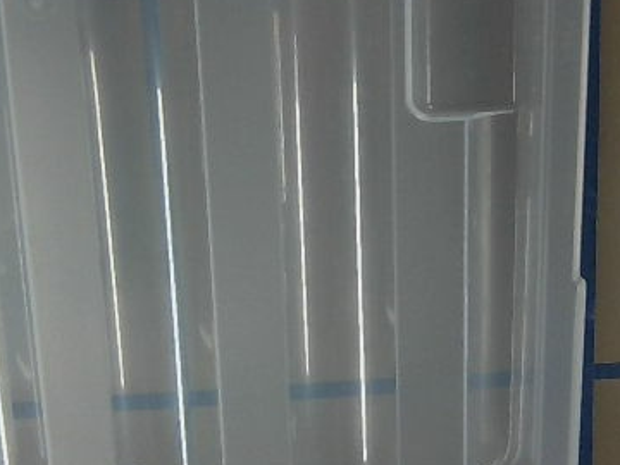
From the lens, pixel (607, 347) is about 0.48 m away.
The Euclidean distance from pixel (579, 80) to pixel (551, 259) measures 0.06 m.
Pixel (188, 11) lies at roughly 0.43 m from the camera.
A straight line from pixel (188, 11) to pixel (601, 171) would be 0.25 m long.
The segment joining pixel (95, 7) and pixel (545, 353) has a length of 0.29 m.
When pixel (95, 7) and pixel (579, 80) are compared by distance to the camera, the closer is pixel (579, 80).
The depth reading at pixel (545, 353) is 0.30 m.
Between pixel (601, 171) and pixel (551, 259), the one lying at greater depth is pixel (601, 171).
